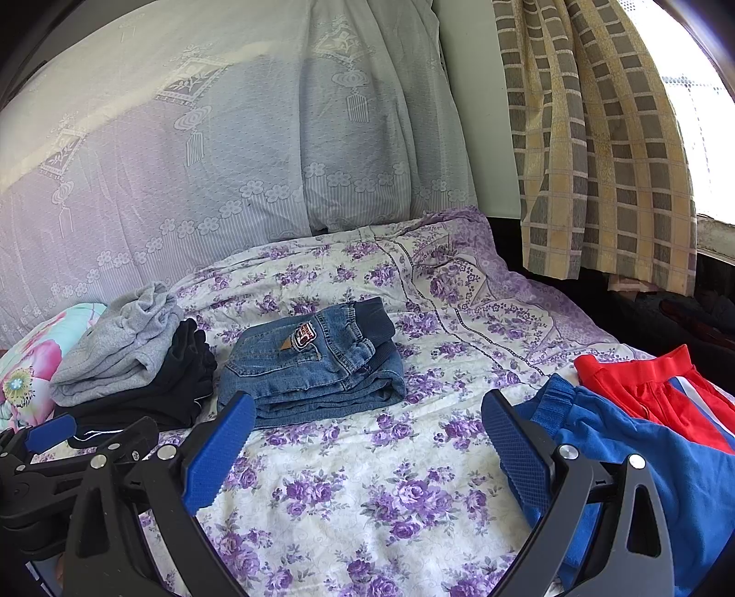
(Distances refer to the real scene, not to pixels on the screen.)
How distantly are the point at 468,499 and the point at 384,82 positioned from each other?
828 mm

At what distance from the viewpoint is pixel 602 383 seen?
0.223m

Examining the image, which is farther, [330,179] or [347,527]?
[330,179]

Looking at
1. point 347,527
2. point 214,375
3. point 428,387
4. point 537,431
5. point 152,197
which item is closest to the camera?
point 537,431

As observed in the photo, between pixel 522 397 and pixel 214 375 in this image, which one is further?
pixel 214 375

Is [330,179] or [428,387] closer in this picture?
[428,387]

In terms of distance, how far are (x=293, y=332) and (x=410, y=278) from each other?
26.2cm

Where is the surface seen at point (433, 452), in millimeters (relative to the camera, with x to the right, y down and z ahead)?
(61, 131, 237)

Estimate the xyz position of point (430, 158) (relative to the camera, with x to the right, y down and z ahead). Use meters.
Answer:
(0.163, -0.412, 0.658)

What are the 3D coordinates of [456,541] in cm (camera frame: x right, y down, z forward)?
(6.3, 16.5, 14.7)

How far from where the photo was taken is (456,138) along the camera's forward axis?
2.114 ft

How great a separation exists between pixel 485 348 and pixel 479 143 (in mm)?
590

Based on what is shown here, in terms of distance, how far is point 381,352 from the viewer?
1.104ft

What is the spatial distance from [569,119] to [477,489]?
1.607 ft

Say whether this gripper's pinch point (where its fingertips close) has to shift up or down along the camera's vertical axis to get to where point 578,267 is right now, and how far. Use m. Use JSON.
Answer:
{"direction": "up", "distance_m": 0.109}

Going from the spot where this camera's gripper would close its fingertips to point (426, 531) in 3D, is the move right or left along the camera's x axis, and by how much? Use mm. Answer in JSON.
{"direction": "right", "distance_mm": 42}

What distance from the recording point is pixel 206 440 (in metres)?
0.069

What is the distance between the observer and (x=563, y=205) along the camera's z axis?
32.6 cm

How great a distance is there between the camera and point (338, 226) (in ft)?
2.065

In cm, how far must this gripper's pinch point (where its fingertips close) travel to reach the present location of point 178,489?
9.5

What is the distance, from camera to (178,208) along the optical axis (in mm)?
503

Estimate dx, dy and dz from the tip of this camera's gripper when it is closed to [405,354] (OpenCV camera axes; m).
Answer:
(0.052, 0.025, 0.281)

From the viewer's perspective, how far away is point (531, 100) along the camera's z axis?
32.6cm

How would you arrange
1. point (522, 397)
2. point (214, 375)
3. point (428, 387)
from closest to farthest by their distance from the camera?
point (522, 397), point (428, 387), point (214, 375)

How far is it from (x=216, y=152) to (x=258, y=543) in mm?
676

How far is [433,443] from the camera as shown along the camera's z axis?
0.816 ft

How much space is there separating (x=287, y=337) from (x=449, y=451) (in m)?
0.243
